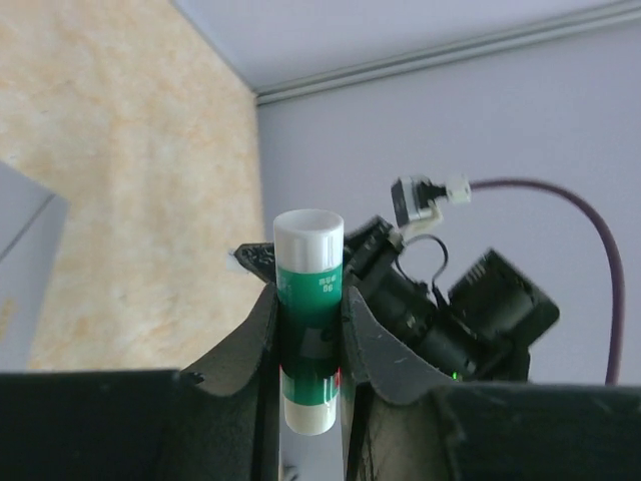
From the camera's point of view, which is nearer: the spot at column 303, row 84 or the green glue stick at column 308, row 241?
That's the green glue stick at column 308, row 241.
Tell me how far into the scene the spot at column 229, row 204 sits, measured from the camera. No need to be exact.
The spot at column 229, row 204 sits about 68 cm away.
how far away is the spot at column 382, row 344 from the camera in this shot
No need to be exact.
It's roughly 10 cm from the lens.
